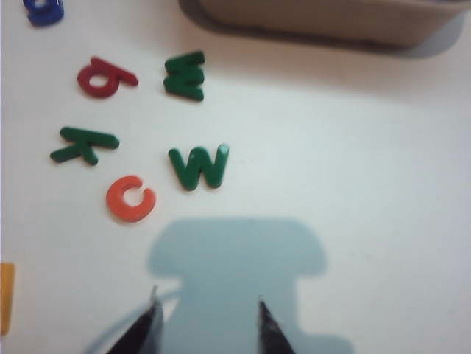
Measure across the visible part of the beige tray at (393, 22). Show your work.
Real size ≈ 12.4 cm
Edges: (225, 23), (445, 23)
Size in the image = 445 − 225 = 220 px
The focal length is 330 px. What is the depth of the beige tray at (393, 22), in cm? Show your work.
Depth = focal length × real size ÷ size in the image = 330 × 12.4 ÷ 220 = 18.6 cm
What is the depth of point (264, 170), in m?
0.180
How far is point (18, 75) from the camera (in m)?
0.205
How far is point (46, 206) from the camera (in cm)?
17.4
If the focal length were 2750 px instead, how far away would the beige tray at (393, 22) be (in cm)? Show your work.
Depth = focal length × real size ÷ size in the image = 2750 × 12.4 ÷ 220 = 155.0 cm
